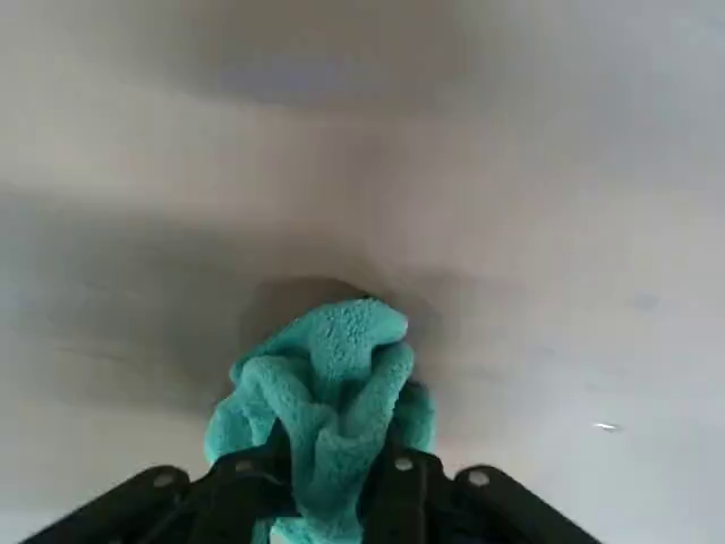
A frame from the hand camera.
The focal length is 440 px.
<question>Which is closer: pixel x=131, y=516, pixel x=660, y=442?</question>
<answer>Pixel x=131, y=516 is nearer.</answer>
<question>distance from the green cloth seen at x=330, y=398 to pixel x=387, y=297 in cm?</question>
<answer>Approximately 4.9 centimeters.</answer>
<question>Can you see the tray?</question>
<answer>no</answer>
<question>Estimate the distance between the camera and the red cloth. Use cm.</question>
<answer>I can't see the red cloth here.</answer>
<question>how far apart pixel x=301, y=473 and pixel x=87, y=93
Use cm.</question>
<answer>Around 11.8 centimeters.</answer>
